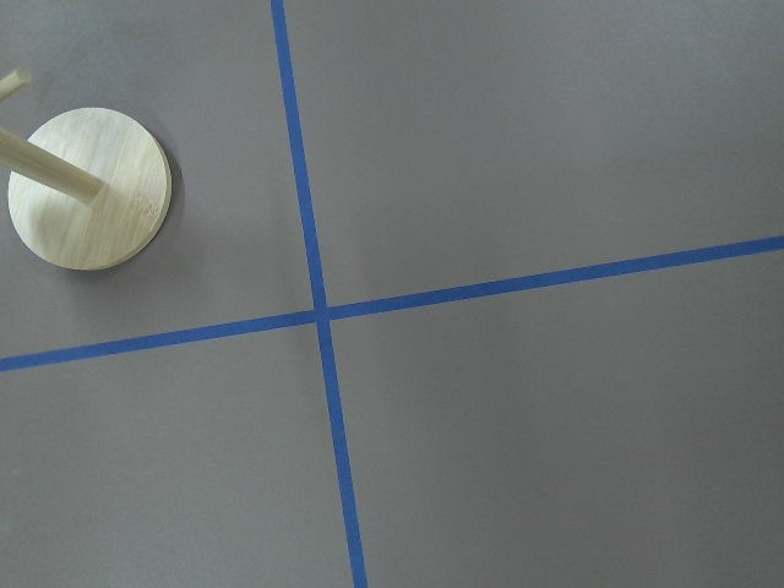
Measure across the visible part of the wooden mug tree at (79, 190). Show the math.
Real span ≈ 13.0 cm
Opposite edges: (9, 206), (169, 171)
Span in pixels = √((169 − 9)² + (206 − 171)²) = 164 px
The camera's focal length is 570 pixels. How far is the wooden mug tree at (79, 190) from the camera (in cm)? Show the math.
Distance = focal length × real span / span in pixels = 570 × 13.0 / 164 = 45.2 cm
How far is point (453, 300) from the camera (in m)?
0.428
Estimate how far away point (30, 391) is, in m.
0.441
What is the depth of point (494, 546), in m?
0.411
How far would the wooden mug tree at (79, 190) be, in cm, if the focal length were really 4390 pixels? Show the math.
Distance = focal length × real span / span in pixels = 4390 × 13.0 / 164 = 348.0 cm
